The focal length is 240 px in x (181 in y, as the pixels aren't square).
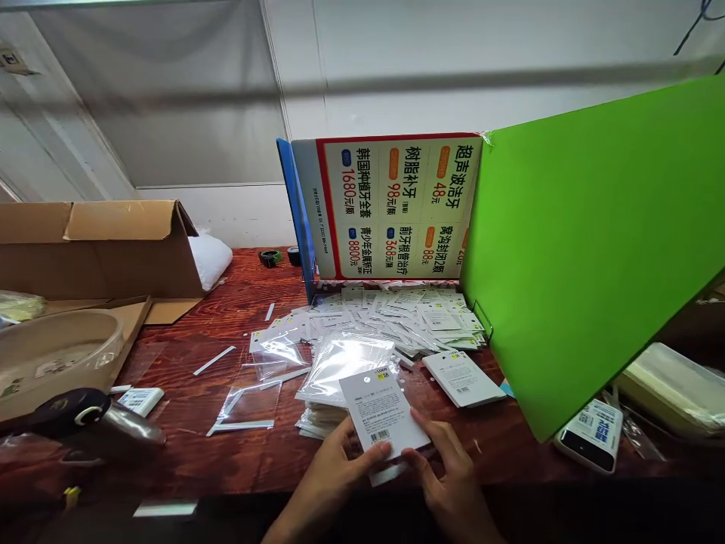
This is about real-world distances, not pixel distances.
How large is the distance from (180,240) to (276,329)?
1.703 feet

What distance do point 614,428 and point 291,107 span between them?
2.244 meters

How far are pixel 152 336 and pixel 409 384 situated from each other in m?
0.773

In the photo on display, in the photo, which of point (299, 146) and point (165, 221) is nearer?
point (299, 146)

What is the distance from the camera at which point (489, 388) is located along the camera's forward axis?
1.596 feet

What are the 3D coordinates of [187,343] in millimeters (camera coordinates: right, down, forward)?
(-503, 274, 687)

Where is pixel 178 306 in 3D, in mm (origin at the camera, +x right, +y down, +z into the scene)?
(-676, 169, 871)

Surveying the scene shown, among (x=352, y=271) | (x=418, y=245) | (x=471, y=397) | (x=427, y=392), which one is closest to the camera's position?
(x=471, y=397)

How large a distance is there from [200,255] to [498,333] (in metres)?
1.127

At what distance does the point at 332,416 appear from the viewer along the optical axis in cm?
42.7

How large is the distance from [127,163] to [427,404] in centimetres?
268.5

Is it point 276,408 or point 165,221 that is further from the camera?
point 165,221

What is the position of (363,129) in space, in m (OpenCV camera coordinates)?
(0.006, -1.261, 1.576)

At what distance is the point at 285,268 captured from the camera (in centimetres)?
116.2

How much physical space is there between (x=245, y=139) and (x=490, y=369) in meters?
2.147

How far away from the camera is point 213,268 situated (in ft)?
3.194

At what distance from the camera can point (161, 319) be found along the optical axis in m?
0.796

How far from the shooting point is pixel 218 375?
0.573 m

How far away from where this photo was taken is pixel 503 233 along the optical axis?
503 millimetres

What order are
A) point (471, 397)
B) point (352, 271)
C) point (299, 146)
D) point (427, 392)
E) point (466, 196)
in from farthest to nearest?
point (352, 271), point (466, 196), point (299, 146), point (427, 392), point (471, 397)

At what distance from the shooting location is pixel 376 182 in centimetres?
67.5

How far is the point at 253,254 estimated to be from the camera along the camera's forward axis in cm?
135.4

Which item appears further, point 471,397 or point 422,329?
point 422,329
